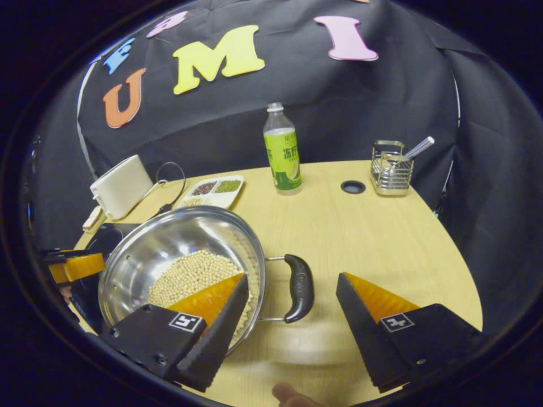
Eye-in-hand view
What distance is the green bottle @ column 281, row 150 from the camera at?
0.327 m
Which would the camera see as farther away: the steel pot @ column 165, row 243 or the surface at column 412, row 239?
The steel pot @ column 165, row 243
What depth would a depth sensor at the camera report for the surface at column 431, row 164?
0.486 m
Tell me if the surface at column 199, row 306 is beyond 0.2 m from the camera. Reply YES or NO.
NO
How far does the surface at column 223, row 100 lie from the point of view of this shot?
0.531 m
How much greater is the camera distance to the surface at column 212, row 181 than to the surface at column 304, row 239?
0.223 m
